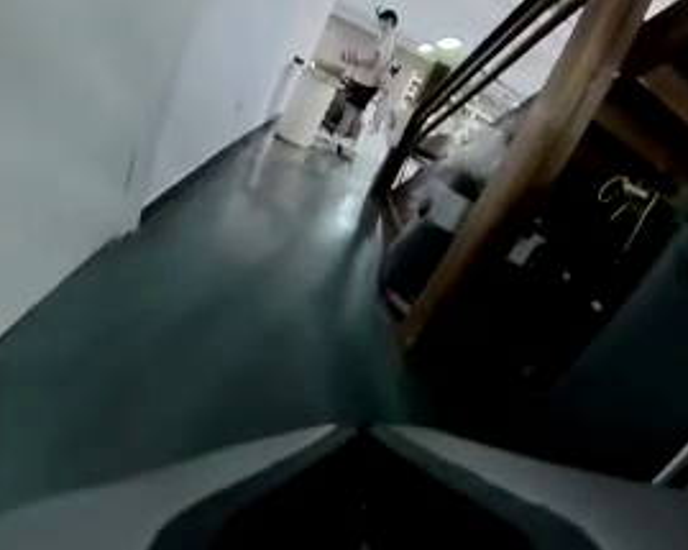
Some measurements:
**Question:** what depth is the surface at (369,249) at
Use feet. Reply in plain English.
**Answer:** Estimated at 7.7 feet.

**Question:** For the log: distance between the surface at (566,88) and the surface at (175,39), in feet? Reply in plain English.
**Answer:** It comes to 4.1 feet.

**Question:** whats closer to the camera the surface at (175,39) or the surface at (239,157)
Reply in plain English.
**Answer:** The surface at (175,39).

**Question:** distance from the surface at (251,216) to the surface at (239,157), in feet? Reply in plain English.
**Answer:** It comes to 3.2 feet.

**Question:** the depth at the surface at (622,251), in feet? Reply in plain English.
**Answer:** 4.4 feet.

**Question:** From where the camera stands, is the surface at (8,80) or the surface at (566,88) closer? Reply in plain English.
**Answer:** The surface at (8,80) is nearer the lens.

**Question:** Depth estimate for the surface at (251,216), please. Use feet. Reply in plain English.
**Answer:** It's roughly 6.5 feet from the lens.

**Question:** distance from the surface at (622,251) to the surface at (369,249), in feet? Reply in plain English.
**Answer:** Estimated: 4.6 feet.

